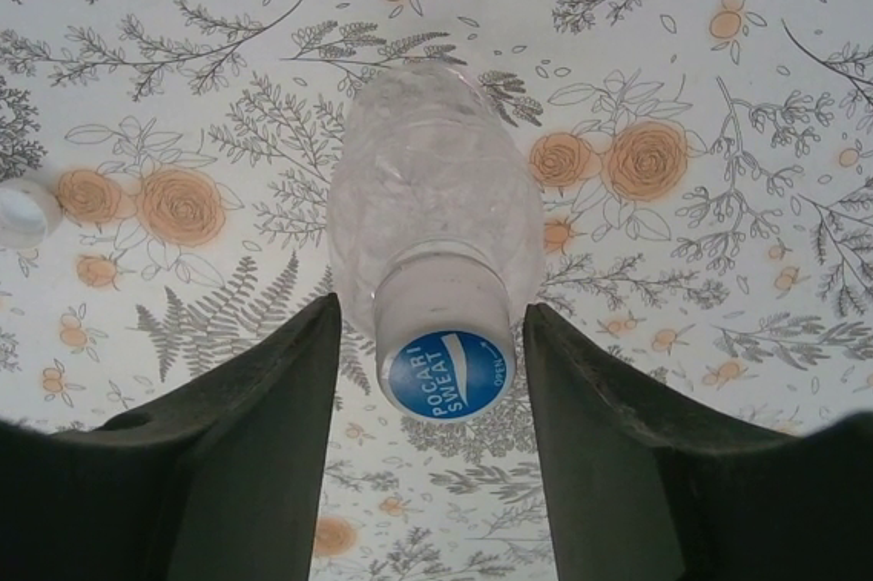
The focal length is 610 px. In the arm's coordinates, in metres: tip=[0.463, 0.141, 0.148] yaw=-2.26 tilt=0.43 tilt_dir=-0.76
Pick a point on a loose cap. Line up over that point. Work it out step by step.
Loose cap: pixel (16, 213)
Going straight down, the gripper lands at: (431, 311)
Offset right in the picture ≈ -0.180 m
Offset up in the picture ≈ -0.025 m (measured parallel to the ground, though from here the point appears above the landing spot)
Picture right, in the arm's axes = (cos(yaw), sin(yaw)) = (cos(-2.26), sin(-2.26)) = (-0.636, -0.772)
Picture up, in the arm's axes = (-sin(yaw), cos(yaw)) = (0.772, -0.636)
Move = offset right * picture right + offset up * picture up = -0.180 * (-0.636, -0.772) + (-0.025) * (0.772, -0.636) = (0.095, 0.155) m
Goal = tip + move = (0.463, 0.141) + (0.095, 0.155) = (0.558, 0.296) m
Distance to move = sqrt(0.095^2 + 0.155^2) = 0.182 m
Lined up already (within 0.02 m)? 0.182 >= 0.02, so no
